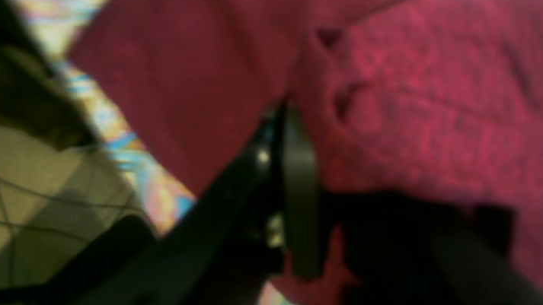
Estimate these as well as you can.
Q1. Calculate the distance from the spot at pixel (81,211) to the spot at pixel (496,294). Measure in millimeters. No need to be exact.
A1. 1267 mm

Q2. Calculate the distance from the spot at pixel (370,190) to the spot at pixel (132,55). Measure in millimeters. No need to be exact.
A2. 225 mm

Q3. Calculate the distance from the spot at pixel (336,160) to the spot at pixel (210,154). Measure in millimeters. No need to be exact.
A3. 162 mm

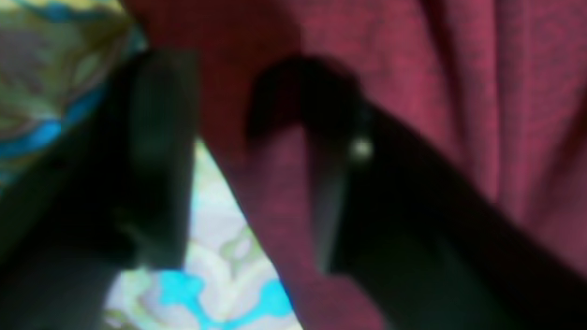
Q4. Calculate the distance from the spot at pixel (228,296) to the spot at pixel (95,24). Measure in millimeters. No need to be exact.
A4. 88 mm

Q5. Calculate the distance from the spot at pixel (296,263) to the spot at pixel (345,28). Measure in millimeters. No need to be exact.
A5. 71 mm

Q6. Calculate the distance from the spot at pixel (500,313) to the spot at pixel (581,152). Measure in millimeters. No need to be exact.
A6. 128 mm

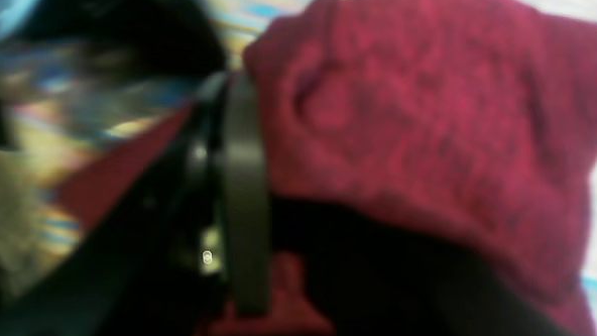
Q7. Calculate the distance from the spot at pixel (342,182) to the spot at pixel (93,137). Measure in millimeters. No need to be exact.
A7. 212 mm

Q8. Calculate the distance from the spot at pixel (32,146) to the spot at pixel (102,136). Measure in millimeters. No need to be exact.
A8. 40 mm

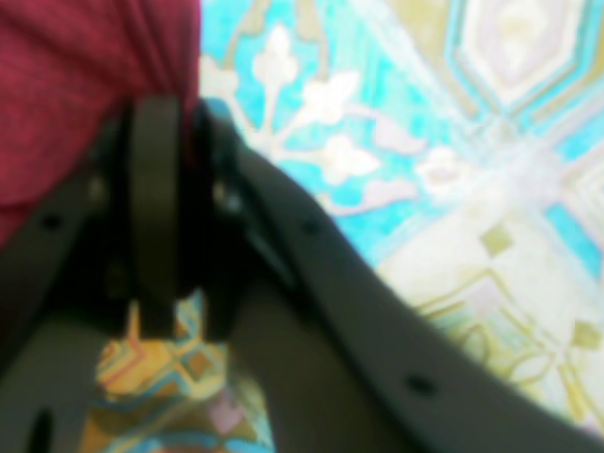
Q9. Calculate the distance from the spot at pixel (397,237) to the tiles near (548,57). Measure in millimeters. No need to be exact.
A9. 60 mm

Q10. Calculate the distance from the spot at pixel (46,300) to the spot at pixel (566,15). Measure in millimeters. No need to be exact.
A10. 148 mm

